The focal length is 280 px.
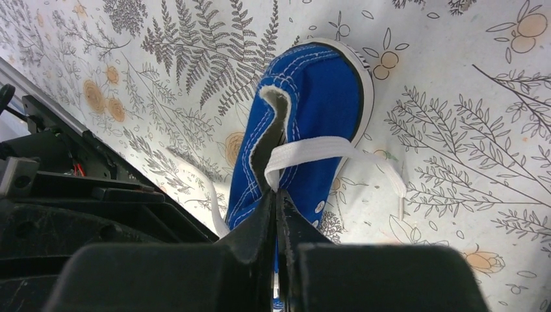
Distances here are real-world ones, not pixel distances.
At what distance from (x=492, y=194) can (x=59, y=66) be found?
0.450 m

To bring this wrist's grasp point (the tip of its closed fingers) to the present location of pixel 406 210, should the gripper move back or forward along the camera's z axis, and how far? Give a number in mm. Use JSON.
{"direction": "forward", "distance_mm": 37}

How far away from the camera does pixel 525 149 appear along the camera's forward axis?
142mm

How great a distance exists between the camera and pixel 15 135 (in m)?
0.496

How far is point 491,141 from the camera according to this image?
14.8 centimetres

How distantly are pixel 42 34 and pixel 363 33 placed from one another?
0.379 meters

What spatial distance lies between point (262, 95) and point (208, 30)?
126 mm

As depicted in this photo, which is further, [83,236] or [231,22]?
[231,22]

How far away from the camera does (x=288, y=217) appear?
0.100 metres

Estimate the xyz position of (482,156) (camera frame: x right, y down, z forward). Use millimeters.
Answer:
(112, -1, 153)

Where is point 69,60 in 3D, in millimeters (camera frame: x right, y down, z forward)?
(-243, -115, 324)

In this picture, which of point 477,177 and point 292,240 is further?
point 477,177

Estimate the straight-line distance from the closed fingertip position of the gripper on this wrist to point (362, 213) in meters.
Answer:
0.086

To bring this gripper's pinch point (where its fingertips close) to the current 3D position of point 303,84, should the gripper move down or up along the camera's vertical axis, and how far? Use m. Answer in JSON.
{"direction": "up", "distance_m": 0.050}

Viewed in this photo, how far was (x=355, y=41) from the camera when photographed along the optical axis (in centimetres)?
16.4

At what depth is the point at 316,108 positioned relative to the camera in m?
0.127

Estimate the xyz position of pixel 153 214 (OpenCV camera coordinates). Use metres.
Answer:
(-0.081, 0.036, 0.182)

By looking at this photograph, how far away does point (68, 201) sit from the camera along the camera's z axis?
0.469ft

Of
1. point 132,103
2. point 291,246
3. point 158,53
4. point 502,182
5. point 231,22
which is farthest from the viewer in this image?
point 132,103

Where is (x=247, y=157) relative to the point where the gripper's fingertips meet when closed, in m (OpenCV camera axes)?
(-0.017, -0.019, 0.010)

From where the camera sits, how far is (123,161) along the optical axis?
0.354 m

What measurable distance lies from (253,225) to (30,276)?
10.9 cm

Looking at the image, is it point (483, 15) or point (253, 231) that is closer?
point (253, 231)

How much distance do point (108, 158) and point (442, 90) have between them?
0.372 m

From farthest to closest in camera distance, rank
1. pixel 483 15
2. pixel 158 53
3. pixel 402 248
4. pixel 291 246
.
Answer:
1. pixel 158 53
2. pixel 483 15
3. pixel 291 246
4. pixel 402 248

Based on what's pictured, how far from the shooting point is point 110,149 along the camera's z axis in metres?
0.358

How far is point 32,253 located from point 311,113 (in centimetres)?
13.7
